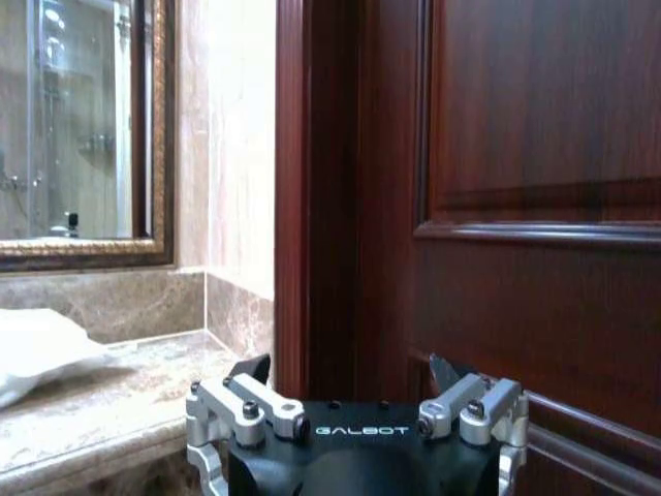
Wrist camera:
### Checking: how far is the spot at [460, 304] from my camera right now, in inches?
16.9

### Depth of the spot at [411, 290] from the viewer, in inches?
19.3

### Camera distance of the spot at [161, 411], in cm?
50.4

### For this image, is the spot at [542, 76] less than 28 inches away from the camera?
yes

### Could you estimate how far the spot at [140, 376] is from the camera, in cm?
60.6

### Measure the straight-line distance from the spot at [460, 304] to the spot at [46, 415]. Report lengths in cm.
59.3

